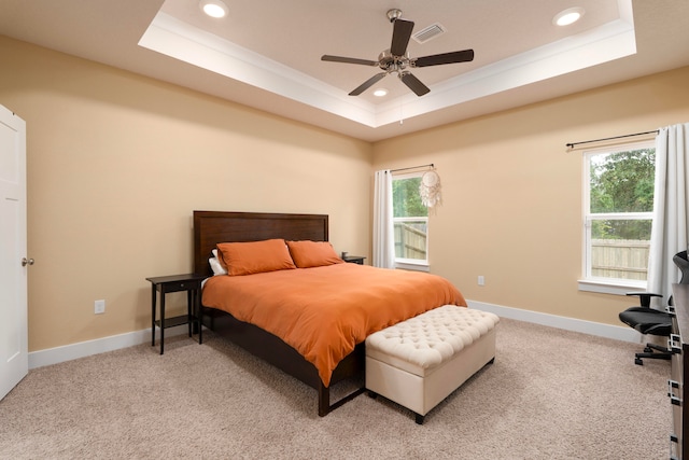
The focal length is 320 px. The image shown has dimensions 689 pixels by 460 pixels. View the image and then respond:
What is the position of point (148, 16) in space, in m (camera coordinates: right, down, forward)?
(-1.45, -1.57, 2.38)

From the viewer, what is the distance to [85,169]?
2898 mm

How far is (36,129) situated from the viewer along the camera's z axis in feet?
8.78

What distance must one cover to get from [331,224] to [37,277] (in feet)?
11.3

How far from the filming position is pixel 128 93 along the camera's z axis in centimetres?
313

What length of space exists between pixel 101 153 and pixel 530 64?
435 cm

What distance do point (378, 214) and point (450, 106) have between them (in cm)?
210

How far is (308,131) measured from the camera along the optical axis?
477cm

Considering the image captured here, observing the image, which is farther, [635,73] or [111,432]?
[635,73]

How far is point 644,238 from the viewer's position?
3.32 metres

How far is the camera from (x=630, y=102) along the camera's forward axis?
330 centimetres

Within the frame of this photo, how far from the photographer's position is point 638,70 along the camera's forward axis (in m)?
3.10

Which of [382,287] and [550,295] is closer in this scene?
[382,287]

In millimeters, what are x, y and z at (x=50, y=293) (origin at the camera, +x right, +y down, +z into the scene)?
(-2509, 541, 2740)

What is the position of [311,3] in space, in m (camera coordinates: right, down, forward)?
(-0.27, -1.84, 2.61)

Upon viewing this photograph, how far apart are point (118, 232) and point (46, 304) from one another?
79cm

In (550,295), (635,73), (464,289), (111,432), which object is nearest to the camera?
(111,432)

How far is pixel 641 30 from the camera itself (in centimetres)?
248

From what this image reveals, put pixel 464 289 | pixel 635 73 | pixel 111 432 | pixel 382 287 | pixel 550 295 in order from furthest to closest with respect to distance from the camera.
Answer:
pixel 464 289, pixel 550 295, pixel 635 73, pixel 382 287, pixel 111 432

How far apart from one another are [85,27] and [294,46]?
66.8 inches

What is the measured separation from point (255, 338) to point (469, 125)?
3.90m

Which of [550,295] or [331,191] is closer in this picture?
[550,295]

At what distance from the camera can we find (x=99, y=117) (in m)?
2.97
